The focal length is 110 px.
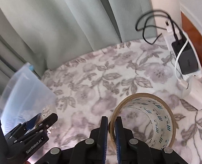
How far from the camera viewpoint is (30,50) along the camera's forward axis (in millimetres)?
435

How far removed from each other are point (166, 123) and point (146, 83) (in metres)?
0.128

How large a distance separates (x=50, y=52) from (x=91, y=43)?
0.193m

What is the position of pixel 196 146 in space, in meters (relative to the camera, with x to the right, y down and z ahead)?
(0.165, 0.110, 0.115)

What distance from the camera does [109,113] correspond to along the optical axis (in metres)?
0.249

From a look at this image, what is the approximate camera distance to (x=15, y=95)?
22.7cm

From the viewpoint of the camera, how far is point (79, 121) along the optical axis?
27.3cm

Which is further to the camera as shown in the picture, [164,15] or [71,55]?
[71,55]

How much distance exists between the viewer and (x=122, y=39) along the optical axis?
36.7cm

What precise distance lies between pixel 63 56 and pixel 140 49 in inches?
12.29

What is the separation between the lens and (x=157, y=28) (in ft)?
1.054

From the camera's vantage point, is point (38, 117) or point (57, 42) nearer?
point (38, 117)

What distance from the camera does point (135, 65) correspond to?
0.301 m

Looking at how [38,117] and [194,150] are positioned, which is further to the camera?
[38,117]

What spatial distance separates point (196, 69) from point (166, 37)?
105 millimetres

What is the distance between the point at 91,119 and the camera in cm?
26.0

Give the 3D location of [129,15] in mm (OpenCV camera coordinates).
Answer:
(80, -203, 286)
